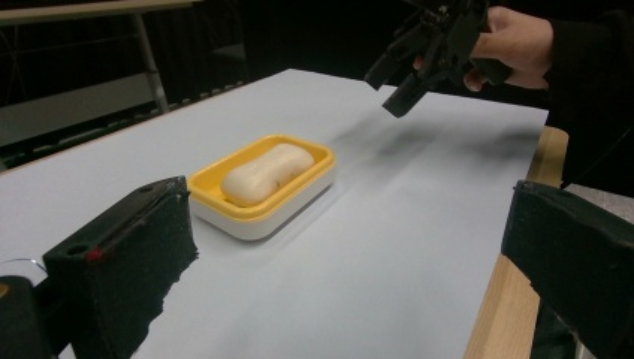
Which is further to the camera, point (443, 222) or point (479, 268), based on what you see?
point (443, 222)

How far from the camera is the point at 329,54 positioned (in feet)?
2.78

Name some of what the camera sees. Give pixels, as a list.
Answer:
- dish (217,193)

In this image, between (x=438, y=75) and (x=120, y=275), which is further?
(x=438, y=75)

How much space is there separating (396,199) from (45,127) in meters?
1.92

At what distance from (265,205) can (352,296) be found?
9.6 cm

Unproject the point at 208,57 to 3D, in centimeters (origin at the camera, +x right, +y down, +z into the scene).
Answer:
(-82.8, -93.2, 246.6)

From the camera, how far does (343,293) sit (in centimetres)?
22.8

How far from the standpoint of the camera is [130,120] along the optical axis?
7.109ft

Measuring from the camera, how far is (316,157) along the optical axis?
13.26 inches

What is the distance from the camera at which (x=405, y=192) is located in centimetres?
33.0

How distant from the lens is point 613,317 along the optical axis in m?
0.06

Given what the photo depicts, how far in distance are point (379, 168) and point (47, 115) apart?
186.8 centimetres

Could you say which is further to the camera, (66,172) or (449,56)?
(66,172)

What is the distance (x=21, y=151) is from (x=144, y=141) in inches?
75.52

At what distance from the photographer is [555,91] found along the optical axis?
33.9 cm

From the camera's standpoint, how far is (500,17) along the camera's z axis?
317 millimetres

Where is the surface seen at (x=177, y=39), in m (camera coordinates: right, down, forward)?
(-0.975, -0.976, 2.247)
